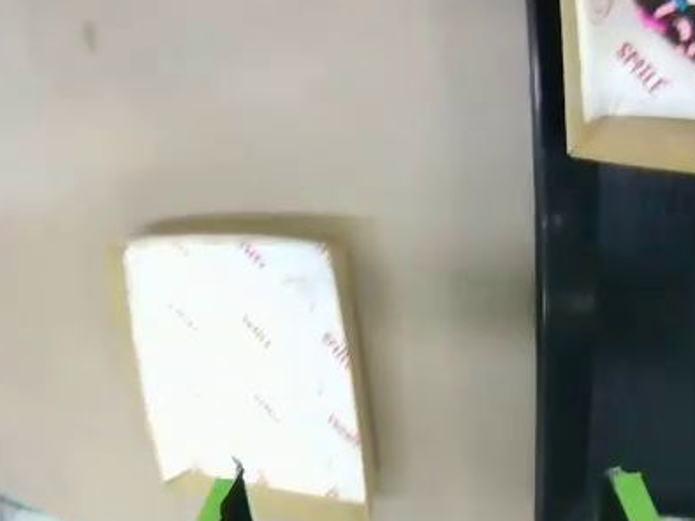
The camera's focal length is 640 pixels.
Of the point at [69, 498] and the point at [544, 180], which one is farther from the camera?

The point at [69, 498], it's more distant.

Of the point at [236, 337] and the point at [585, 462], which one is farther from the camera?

The point at [236, 337], it's more distant.

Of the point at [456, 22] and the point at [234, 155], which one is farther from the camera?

The point at [234, 155], it's more distant.

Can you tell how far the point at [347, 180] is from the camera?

10.2 in or so.

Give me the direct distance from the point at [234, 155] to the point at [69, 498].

Straight line: 13.3 in.

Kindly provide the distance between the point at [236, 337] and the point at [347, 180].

It's about 4.1 in.

